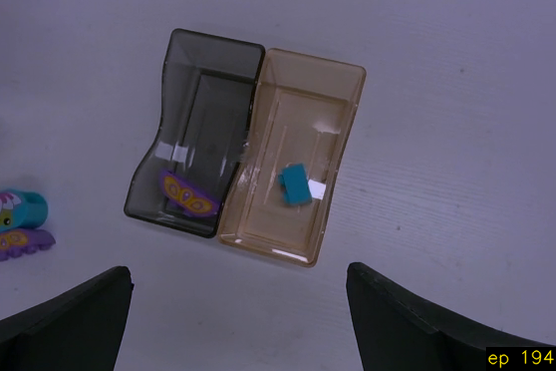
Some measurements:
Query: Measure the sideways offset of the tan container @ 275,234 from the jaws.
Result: 0.028 m right
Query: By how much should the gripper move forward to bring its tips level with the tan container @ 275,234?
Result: Approx. 0.145 m
